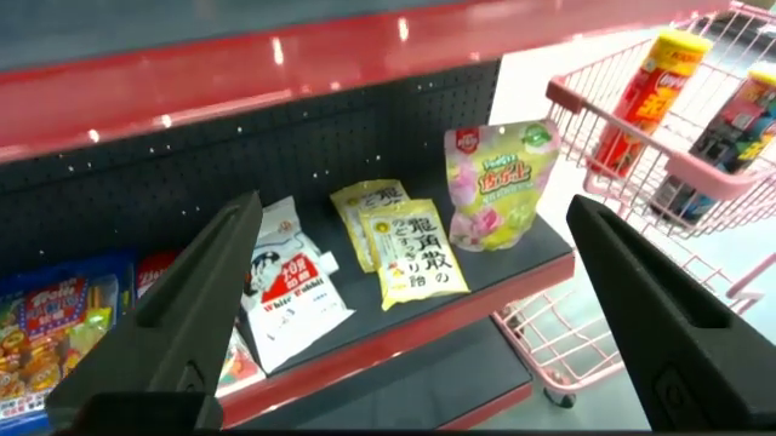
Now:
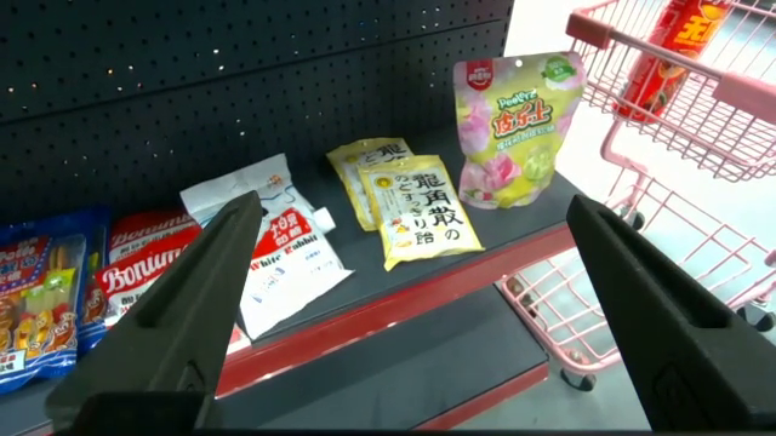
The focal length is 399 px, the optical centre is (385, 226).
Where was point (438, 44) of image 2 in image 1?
[432, 101]
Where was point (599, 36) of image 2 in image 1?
[573, 103]
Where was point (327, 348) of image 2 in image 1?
[331, 379]
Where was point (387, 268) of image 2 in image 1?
[384, 308]
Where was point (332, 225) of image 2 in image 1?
[336, 267]
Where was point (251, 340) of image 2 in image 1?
[266, 374]
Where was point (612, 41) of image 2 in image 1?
[584, 109]
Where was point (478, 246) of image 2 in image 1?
[465, 288]
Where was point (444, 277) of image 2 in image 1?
[434, 316]
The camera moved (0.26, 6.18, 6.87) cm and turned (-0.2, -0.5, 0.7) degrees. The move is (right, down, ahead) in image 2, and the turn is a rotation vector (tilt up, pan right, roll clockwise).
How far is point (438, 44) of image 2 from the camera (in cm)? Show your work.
Same point in image 1: (432, 101)
Lens distortion: small
Corrected for the turn = (432, 101) rotated by (0.2, 0.5, -0.7) degrees = (434, 99)
Parallax in y = 99 - 44 = 55 px
Pixels from centre = 99 - 226 = -127 px
Depth = (focal length × move down - pixels from centre × move ahead) / parallax = (399 × 6.18 - (-127) × 6.87) / 55 = (2465.82 - (-872.49)) / 55 = 3338.31 / 55 = 60.7 cm
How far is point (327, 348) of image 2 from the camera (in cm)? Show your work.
Same point in image 1: (331, 379)
Lens distortion: small
Corrected for the turn = (331, 379) rotated by (0.2, 0.5, -0.7) degrees = (336, 378)
Parallax in y = 378 - 348 = 30 px
Pixels from centre = 378 - 226 = 152 px
Depth = (focal length × move down - pixels from centre × move ahead) / parallax = (399 × 6.18 - 152 × 6.87) / 30 = (2465.82 - 1044.24) / 30 = 1421.58 / 30 = 47.4 cm
